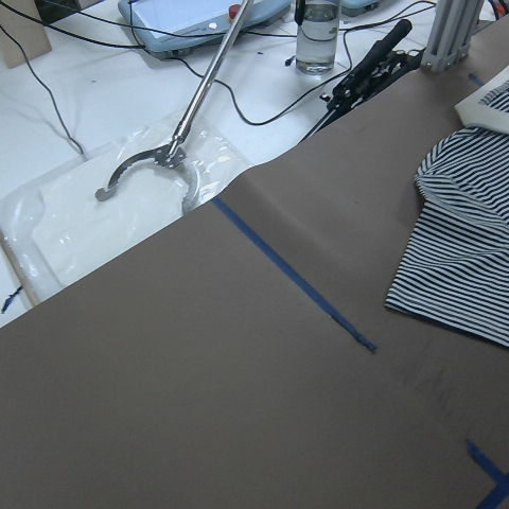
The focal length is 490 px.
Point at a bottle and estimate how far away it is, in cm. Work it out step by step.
Pixel: (318, 37)
Endpoints: (297, 37), (336, 37)
Span in pixels = 336 − 297 = 39 px
Real span ≈ 6.6 cm
Depth = focal length × real span / span in pixels = 490 × 6.6 / 39 = 82.9 cm
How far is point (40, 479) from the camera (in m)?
0.421
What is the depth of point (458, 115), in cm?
64.2
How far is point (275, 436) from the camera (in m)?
0.429
